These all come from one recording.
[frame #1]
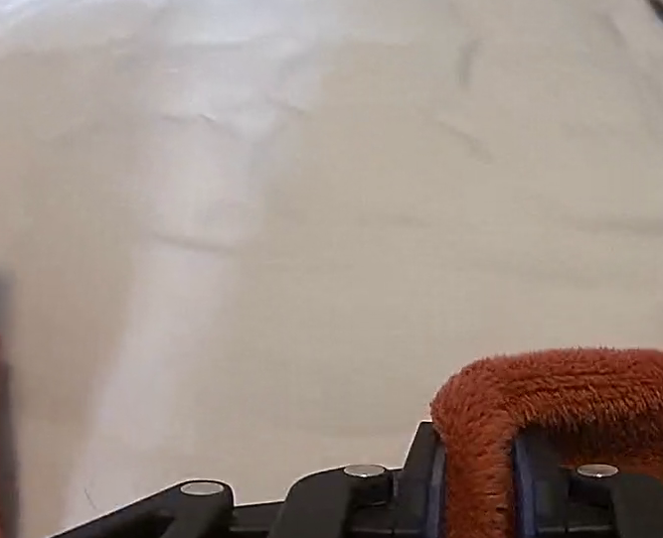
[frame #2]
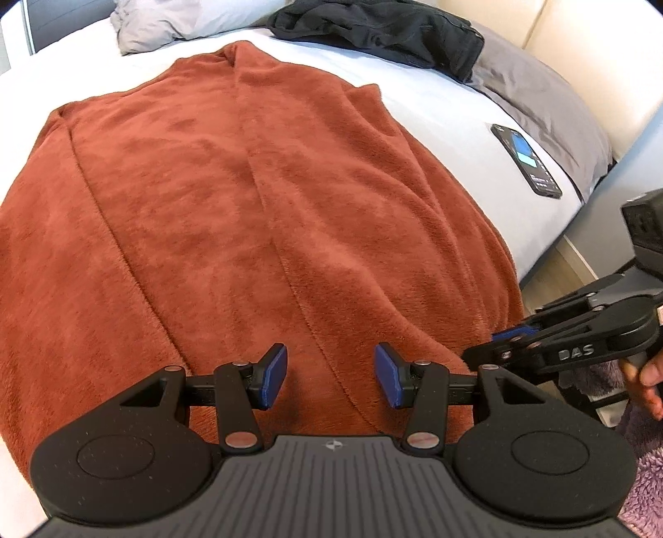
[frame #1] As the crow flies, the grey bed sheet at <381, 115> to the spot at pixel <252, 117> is 7 cm.
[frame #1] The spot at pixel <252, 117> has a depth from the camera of 40 cm.
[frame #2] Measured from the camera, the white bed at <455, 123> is 40 cm away.
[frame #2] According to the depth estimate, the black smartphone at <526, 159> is 38 cm from the camera.
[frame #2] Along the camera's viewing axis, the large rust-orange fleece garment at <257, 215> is 22 cm out.
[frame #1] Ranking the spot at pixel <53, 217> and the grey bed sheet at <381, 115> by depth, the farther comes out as the grey bed sheet at <381, 115>.
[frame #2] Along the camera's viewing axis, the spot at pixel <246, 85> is 29 cm out.
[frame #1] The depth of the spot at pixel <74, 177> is 36 cm.
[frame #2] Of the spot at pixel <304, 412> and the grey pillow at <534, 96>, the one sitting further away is the grey pillow at <534, 96>.
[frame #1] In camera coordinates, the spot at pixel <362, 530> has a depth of 9 cm.
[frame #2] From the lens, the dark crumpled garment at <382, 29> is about 44 cm away.
